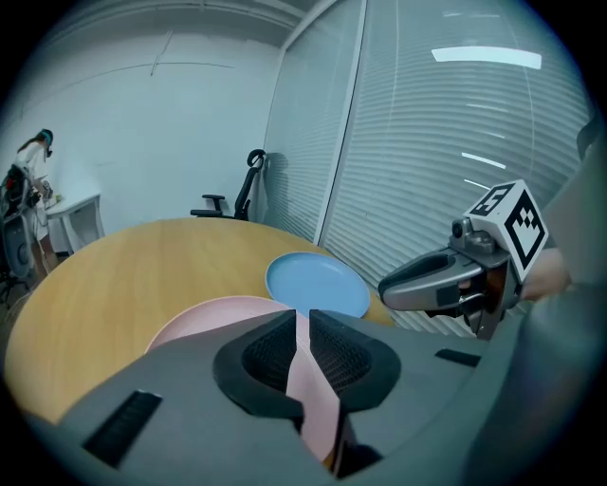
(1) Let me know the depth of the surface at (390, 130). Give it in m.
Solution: The distance between the lens and the surface at (390, 130) is 0.33 m.
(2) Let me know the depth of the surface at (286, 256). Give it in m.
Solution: The distance between the lens and the surface at (286, 256) is 0.40 m.
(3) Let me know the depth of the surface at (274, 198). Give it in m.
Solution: The distance between the lens and the surface at (274, 198) is 1.14 m.
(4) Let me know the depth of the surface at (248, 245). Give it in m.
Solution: The distance between the lens and the surface at (248, 245) is 0.48 m.
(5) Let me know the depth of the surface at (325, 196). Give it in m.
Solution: The distance between the lens and the surface at (325, 196) is 0.58 m.
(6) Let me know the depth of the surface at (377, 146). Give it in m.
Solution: The distance between the lens and the surface at (377, 146) is 0.38 m.
